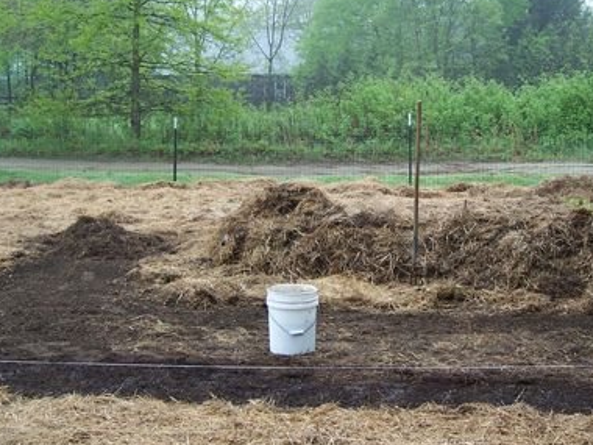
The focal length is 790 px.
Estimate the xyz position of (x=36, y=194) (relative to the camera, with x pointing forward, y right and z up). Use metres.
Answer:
(13.36, -4.27, 0.47)

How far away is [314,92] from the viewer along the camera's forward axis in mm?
30453

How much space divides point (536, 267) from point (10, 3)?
78.5ft

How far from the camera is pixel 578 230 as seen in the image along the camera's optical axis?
7.16 m

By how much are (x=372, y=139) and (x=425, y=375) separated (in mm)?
15981

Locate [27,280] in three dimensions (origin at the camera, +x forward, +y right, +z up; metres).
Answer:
(7.72, -2.54, -0.54)

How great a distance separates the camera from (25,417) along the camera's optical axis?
4318mm

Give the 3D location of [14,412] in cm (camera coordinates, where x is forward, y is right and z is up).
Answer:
(440, -151, -102)

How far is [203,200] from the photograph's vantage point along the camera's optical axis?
12.4 metres

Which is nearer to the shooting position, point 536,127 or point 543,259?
point 543,259

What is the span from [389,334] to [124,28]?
52.7 ft

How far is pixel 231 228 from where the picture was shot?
8.08 m

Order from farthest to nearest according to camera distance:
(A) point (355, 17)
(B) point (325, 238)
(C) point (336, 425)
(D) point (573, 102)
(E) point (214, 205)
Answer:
(A) point (355, 17)
(D) point (573, 102)
(E) point (214, 205)
(B) point (325, 238)
(C) point (336, 425)

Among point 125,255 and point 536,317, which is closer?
point 536,317

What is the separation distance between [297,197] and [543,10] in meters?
30.5

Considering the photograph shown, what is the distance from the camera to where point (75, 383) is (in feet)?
16.0

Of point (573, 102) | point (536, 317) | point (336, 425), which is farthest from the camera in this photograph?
point (573, 102)

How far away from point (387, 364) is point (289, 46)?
37.4 m

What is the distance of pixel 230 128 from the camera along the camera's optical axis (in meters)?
21.3

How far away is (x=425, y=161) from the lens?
737 inches

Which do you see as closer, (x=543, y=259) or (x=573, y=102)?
(x=543, y=259)

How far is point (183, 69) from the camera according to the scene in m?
20.8

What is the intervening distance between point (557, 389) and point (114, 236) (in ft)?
18.3
